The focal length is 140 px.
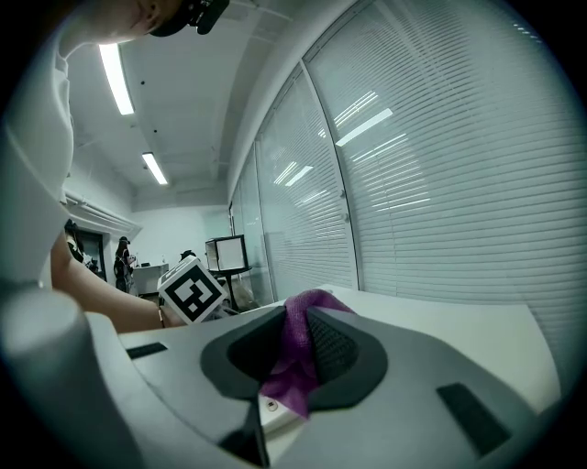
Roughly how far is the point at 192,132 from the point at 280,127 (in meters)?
2.55

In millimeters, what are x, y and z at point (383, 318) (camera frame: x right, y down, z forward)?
(248, 224, 323)

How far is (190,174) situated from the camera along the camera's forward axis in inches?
133.95

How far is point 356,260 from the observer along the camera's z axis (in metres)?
0.57

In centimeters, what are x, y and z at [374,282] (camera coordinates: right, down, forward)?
(32.7, 18.2, 52.1)

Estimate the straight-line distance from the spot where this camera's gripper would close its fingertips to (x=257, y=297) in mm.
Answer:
2421

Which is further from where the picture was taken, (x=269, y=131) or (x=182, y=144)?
(x=182, y=144)

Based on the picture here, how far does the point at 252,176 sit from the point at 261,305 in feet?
6.38

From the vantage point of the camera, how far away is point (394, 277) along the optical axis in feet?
1.46

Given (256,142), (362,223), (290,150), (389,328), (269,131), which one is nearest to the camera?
(389,328)

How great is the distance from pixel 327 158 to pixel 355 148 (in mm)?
159

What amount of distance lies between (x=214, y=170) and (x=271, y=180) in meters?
3.60

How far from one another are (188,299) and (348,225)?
0.58 metres

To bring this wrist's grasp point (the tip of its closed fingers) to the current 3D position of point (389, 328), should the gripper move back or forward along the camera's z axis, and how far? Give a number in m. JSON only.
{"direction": "back", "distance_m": 0.040}

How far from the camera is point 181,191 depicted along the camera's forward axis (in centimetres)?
349.9

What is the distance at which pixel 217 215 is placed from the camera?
160.67 inches

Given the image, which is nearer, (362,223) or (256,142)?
(362,223)

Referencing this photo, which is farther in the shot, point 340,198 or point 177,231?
point 177,231

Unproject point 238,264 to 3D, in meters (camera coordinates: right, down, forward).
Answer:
(-0.743, 0.324, 1.688)

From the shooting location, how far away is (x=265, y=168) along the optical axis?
1330 millimetres

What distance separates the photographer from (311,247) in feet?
2.75

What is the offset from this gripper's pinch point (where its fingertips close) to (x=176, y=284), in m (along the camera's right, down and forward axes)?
(-0.138, 0.002, 0.027)

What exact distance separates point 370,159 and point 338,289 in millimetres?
573

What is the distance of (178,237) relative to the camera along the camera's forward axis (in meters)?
3.38

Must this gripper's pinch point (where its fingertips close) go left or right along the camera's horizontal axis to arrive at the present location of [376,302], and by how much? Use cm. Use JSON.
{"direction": "right", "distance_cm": 28.6}

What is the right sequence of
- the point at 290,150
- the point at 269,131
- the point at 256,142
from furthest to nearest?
the point at 256,142 > the point at 269,131 > the point at 290,150

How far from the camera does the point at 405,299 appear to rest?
1.254ft
